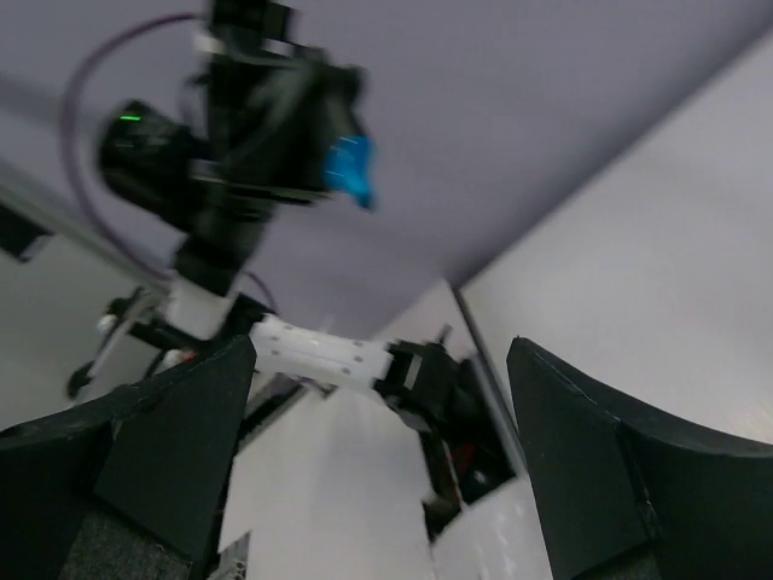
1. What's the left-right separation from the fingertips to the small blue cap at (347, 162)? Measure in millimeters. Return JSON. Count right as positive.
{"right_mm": -14}
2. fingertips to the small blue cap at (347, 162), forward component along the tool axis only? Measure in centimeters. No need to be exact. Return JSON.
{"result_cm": 7}
